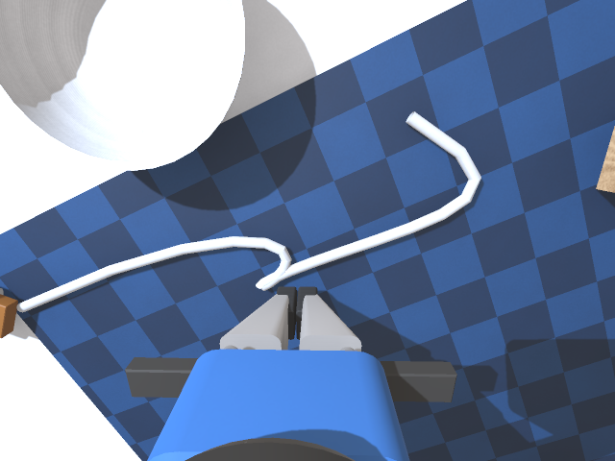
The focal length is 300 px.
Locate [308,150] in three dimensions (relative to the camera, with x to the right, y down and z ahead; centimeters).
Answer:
(0.1, -3.2, 12.3)

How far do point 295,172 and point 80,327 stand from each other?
131mm

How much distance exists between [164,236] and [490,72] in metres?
0.147

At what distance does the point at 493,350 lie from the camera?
0.151 metres

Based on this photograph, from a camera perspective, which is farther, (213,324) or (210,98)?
(213,324)

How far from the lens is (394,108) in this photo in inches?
4.63

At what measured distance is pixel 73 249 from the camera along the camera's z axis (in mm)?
137

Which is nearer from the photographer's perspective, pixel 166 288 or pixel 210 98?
pixel 210 98

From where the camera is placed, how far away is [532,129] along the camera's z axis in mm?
119

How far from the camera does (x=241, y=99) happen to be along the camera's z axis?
0.393ft

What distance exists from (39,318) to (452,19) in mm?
222

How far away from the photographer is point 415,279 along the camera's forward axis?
0.140 m

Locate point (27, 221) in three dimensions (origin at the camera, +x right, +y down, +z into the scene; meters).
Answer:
(-0.123, -0.004, 0.134)

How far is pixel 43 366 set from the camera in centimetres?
16.1

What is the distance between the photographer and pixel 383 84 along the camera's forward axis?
0.378 ft

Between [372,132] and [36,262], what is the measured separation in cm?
16.1
